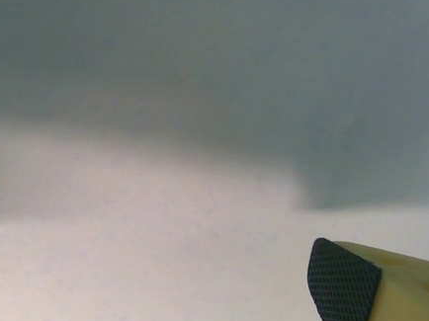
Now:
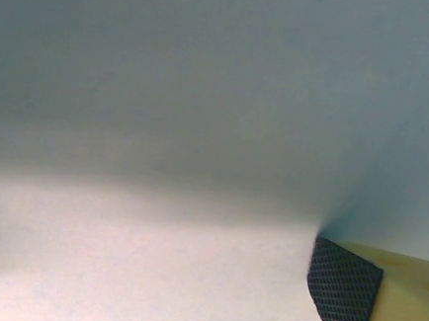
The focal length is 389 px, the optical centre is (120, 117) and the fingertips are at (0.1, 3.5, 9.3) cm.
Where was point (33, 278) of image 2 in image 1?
[41, 253]
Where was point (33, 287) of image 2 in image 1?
[40, 263]
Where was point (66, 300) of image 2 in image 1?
[69, 276]
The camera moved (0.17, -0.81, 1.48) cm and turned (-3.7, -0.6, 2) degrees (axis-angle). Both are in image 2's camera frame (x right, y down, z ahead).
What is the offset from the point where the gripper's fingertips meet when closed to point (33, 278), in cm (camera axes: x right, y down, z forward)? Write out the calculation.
In image 1: (41, 253)
Lens distortion: small
With the camera's turn undone = (41, 253) rotated by (3.7, 0.6, -2) degrees = (51, 228)
Disparity in y = 228 − 278 = -50 px
Pixels from centre = 228 − 117 = 111 px
Depth = (focal length × move down − pixels from centre × move ahead) / disparity = (389 × (-0.81) − 111 × 1.48) / (-50) = (-315.09 − 164.28) / (-50) = -479.37 / (-50) = 9.6 cm
Right of the camera = (x − centre x) × depth / focal length = (33 − 120) × 9.6 / 389 = -2.1 cm
Down from the camera = (y − centre y) × depth / focal length = (278 − 117) × 9.6 / 389 = 4.0 cm
Offset = (right, down, depth) − fingertips = (-2.1, 4.0, 9.6) − (0.1, 3.5, 9.3) = (-2.2, 0.5, 0.3) cm
Would closing now pinch that exact spot? maybe
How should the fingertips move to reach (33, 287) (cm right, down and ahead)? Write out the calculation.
In image 1: (40, 263)
Lens distortion: small
With the camera's turn undone = (40, 263) rotated by (3.7, 0.6, -2) degrees = (51, 237)
Disparity in y = 237 − 287 = -50 px
Pixels from centre = 237 − 117 = 120 px
Depth = (focal length × move down − pixels from centre × move ahead) / disparity = (389 × (-0.81) − 120 × 1.48) / (-50) = (-315.09 − 177.6) / (-50) = -492.69 / (-50) = 9.9 cm
Right of the camera = (x − centre x) × depth / focal length = (33 − 120) × 9.9 / 389 = -2.2 cm
Down from the camera = (y − centre y) × depth / focal length = (287 − 117) × 9.9 / 389 = 4.3 cm
Offset = (right, down, depth) − fingertips = (-2.2, 4.3, 9.9) − (0.1, 3.5, 9.3) = (-2.3, 0.8, 0.6) cm
Would closing now pinch that exact spot? maybe
